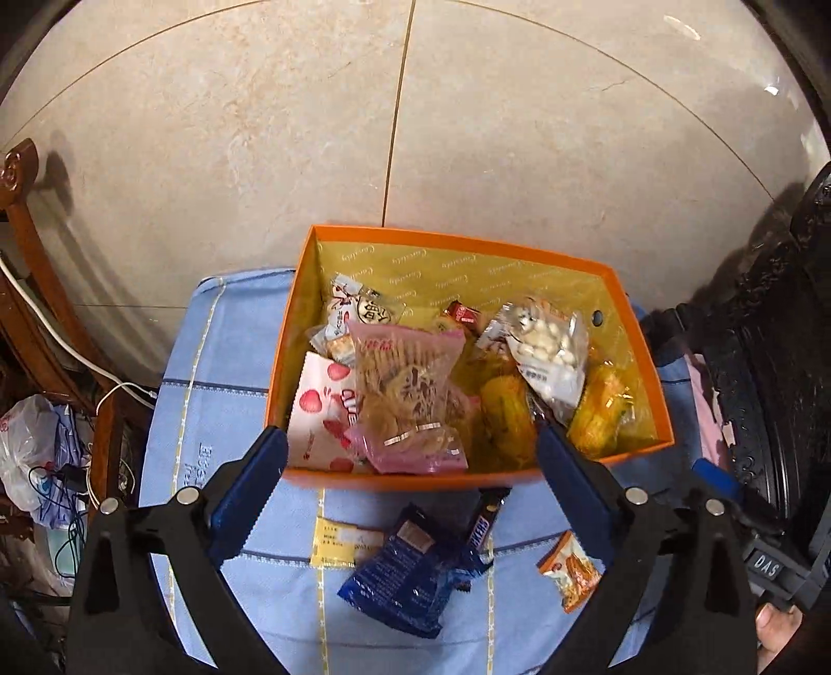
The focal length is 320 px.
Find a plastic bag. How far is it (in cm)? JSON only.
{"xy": [402, 366], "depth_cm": 19.9}
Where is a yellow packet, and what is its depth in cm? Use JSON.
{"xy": [338, 544], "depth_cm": 23.0}
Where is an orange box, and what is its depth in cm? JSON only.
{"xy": [419, 268], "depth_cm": 32.6}
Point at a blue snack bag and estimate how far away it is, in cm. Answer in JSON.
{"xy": [405, 586], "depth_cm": 19.0}
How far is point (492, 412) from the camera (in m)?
0.267
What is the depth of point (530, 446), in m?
0.255
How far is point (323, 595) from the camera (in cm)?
20.1
